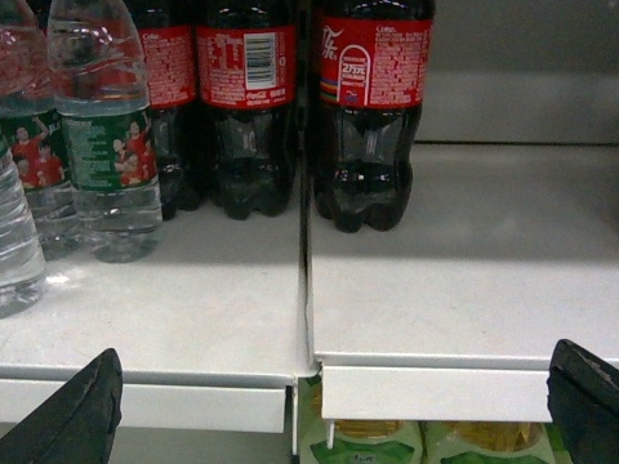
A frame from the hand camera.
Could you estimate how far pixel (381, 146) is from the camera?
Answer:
about 0.389m
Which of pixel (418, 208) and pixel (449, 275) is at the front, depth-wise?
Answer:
pixel (449, 275)
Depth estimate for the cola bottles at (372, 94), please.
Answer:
about 0.365m
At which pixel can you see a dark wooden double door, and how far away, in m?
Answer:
dark wooden double door not visible
